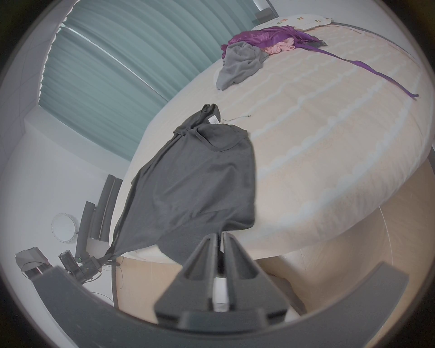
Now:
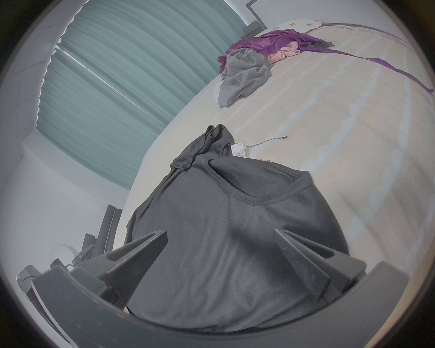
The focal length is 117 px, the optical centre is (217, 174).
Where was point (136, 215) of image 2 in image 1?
[140, 173]
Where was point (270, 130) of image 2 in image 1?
[243, 111]
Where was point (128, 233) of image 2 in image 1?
[132, 188]
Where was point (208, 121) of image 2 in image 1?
[206, 100]
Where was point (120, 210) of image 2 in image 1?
[120, 179]
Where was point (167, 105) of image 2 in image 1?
[173, 80]
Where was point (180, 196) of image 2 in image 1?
[179, 153]
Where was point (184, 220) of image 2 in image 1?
[179, 167]
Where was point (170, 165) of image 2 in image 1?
[174, 132]
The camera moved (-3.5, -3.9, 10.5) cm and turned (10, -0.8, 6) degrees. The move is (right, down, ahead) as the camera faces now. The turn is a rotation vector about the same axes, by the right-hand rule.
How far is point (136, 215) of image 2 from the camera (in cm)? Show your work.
Same point in image 1: (140, 173)
Lens distortion: too large to triangulate
Estimated depth ≈ 39.6 cm
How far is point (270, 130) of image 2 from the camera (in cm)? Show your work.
Same point in image 1: (243, 111)
Lens distortion: too large to triangulate
Estimated depth ≈ 17.4 cm
